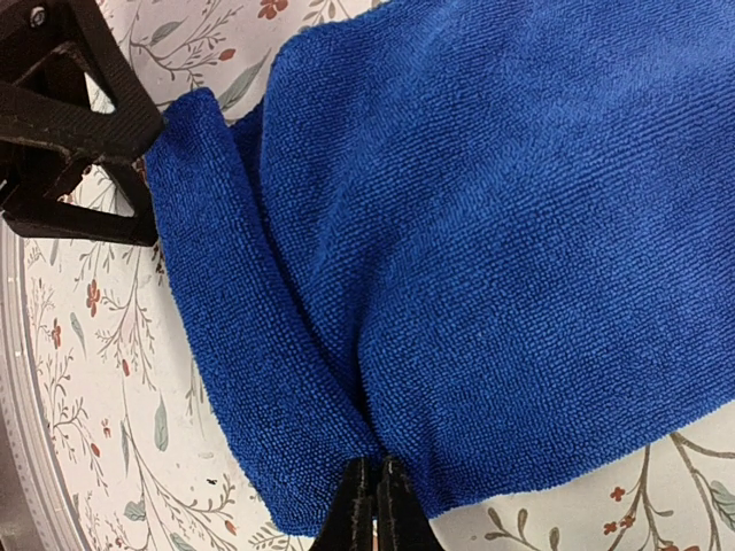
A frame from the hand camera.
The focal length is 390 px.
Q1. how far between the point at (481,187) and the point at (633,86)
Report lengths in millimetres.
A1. around 49 millimetres

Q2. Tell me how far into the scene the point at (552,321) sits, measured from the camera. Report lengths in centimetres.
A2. around 8.1 centimetres

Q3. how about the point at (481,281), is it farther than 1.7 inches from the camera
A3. yes

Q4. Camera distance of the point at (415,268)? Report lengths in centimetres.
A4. around 9.3 centimetres

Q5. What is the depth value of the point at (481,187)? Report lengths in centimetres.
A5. around 8.8 centimetres

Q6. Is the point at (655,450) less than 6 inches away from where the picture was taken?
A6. yes

